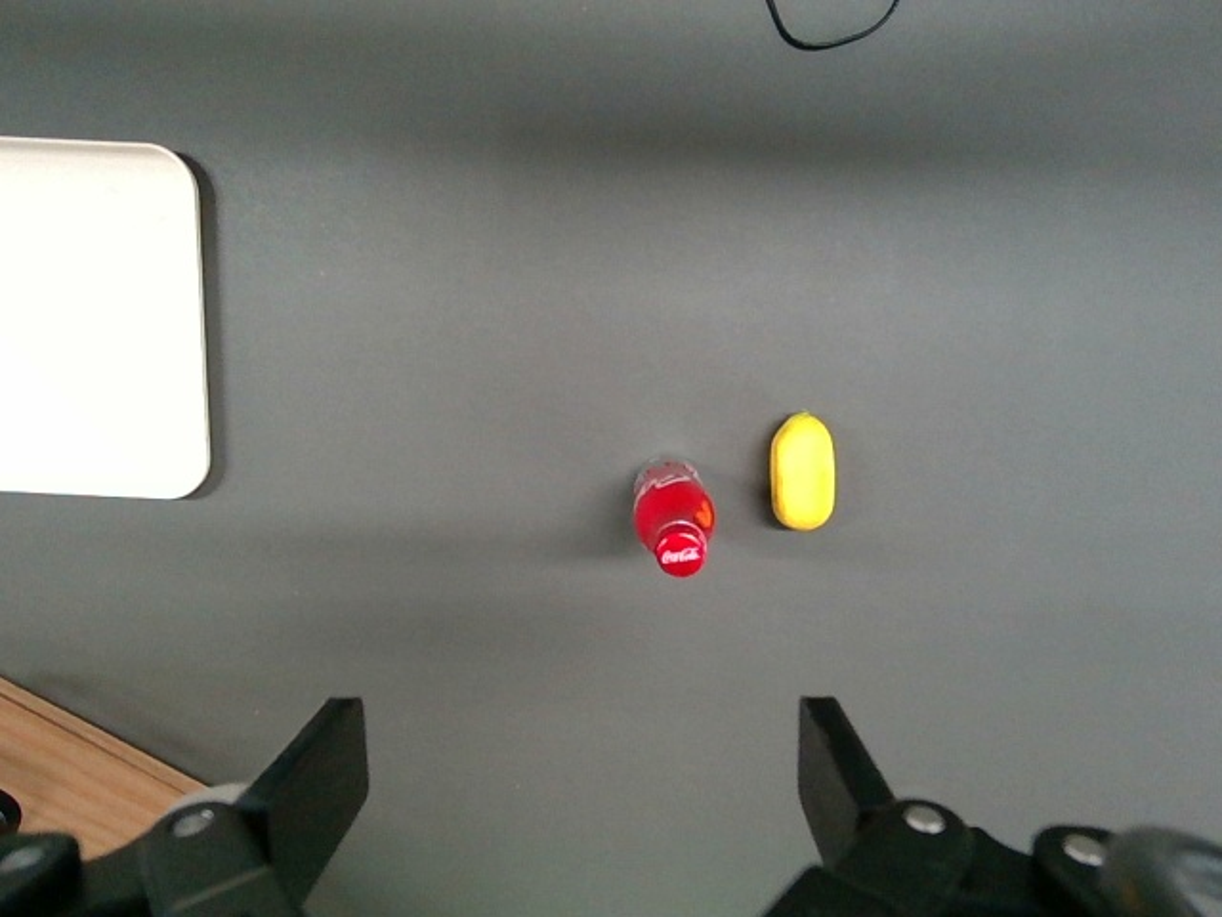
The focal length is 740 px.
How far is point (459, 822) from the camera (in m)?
0.63
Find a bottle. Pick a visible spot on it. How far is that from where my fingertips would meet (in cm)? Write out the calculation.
Where the fingertips would meet: pixel (574, 712), depth ≈ 15.5 cm
Bottle: pixel (673, 505), depth ≈ 44.0 cm
Forward = object depth − fingertip depth = 44.0 − 15.5 = 28.5 cm
Right of the fingertips ≈ 4.1 cm
Down from the fingertips ≈ -2.6 cm
Distance = √(forward² + right² + down²) = √(28.5² + 4.1² + (-2.6)²) = 28.9 cm
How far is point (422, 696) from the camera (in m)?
0.61
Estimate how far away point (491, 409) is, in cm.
57.1
